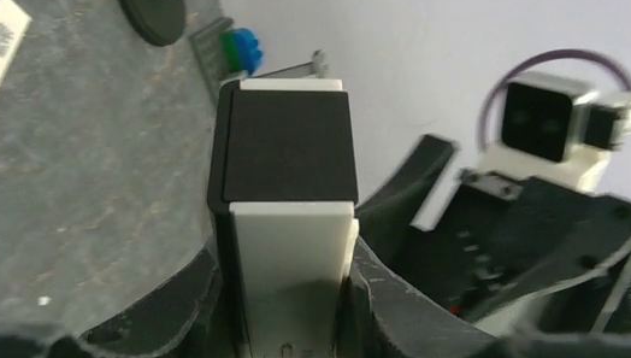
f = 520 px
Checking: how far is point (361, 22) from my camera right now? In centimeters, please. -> 73.7 centimeters.
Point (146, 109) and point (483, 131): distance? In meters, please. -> 0.475 meters.
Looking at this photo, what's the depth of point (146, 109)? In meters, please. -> 0.523 meters.
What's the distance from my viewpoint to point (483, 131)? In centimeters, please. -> 75.5 centimeters.
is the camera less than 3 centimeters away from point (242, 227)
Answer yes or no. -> No.
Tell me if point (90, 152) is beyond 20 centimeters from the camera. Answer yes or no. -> Yes.
